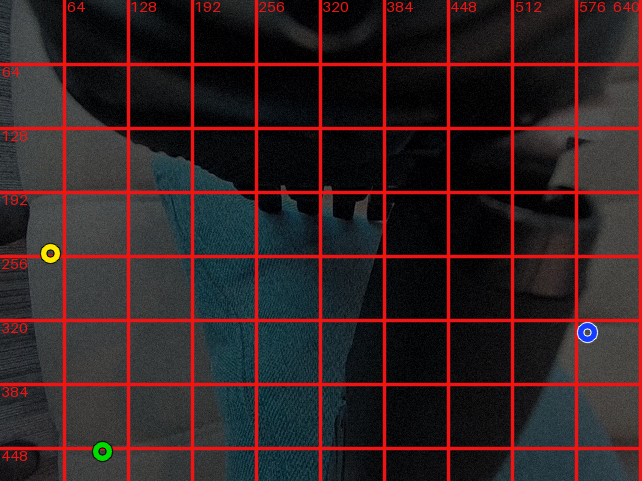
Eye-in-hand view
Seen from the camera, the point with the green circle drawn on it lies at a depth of 0.238 m.
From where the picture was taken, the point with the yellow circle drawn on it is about 0.239 m away.
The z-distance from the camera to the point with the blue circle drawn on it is 0.516 m.
